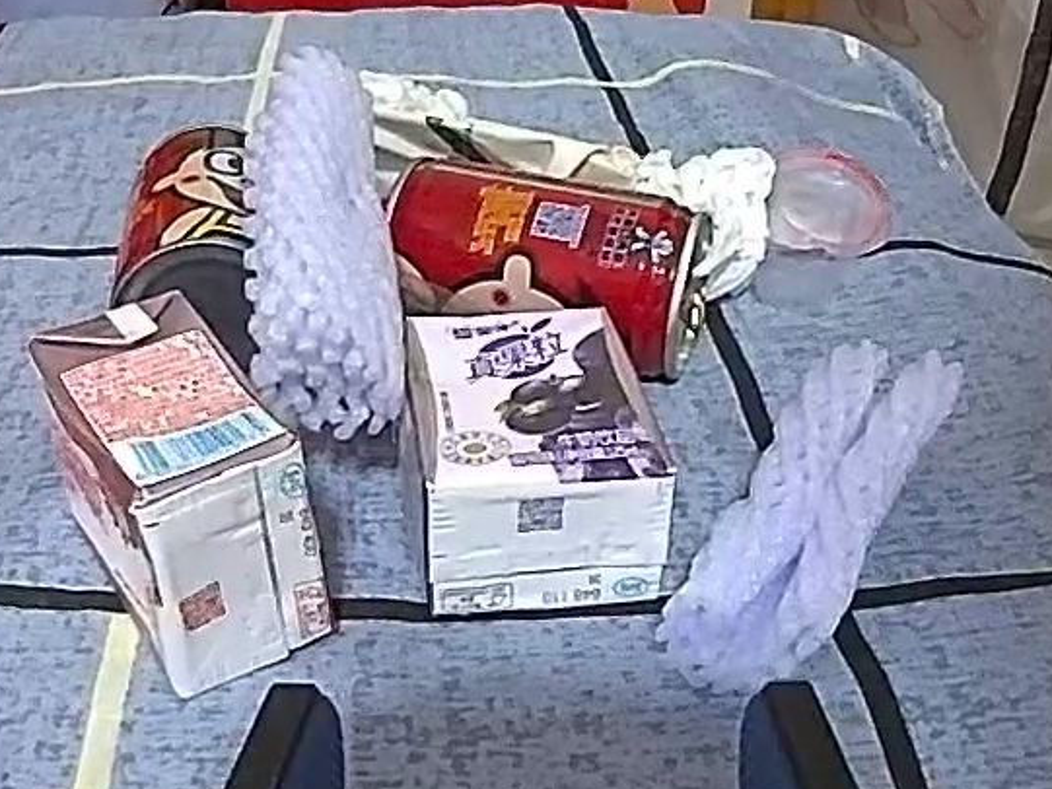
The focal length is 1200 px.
If only the right half of the picture were kept, would the part of the red-white carton at [174, 480] be cropped out?

yes

Using clock directions with 12 straight ahead, is the red-white carton at [174, 480] nearer 9 o'clock or 3 o'clock for someone in front of the camera facing it?

3 o'clock

